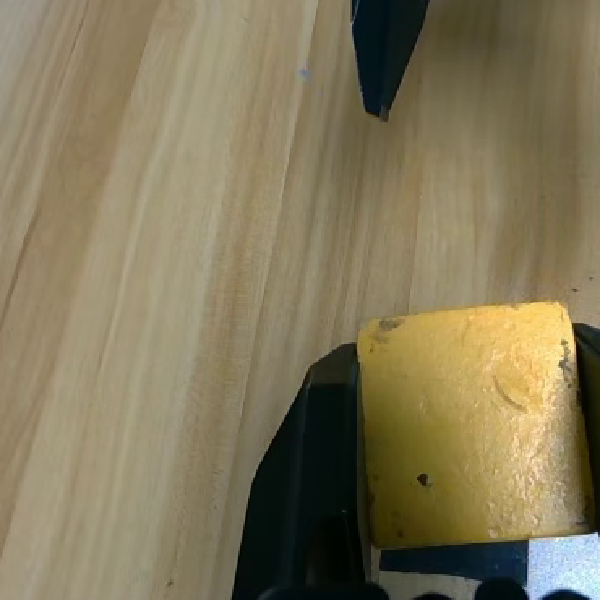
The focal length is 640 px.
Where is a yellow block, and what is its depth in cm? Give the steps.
Location: (472, 414)
Endpoints: (464, 310), (484, 541)
Span in the image = sqrt((484 - 464)^2 + (541 - 310)^2) = 232 px
Real span ≈ 4.3 cm
Distance = focal length * real span / span in the image = 640 * 4.3 / 232 = 11.9 cm
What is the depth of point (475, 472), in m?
0.12
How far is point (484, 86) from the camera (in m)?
0.27
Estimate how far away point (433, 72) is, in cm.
27.2
